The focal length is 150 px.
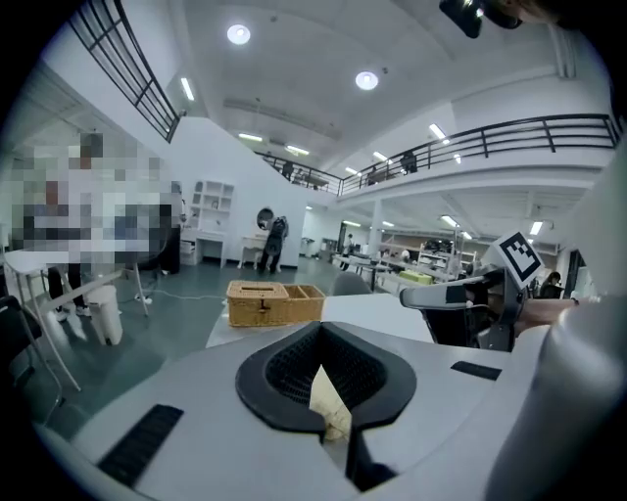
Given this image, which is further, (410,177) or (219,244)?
(219,244)

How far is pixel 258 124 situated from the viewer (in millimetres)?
5405

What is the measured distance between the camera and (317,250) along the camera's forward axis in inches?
268.59

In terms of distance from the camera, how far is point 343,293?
1014 millimetres

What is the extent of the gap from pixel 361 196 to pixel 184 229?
15.847ft

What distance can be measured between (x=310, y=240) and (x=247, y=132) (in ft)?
20.995

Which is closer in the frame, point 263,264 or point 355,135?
point 263,264

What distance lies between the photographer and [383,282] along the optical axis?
4.468 meters

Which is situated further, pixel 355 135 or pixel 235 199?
pixel 355 135

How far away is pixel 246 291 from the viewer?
402 mm

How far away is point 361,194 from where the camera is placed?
4.528 m

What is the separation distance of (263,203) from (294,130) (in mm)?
4956

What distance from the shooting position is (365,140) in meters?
4.704

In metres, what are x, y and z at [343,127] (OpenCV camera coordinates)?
(1.071, -5.187, 5.239)

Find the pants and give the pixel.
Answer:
[332, 410]

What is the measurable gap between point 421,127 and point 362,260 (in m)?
5.589

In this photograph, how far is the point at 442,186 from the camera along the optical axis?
7.356 ft

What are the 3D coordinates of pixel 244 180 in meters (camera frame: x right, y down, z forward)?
(-1.795, -1.669, 3.205)
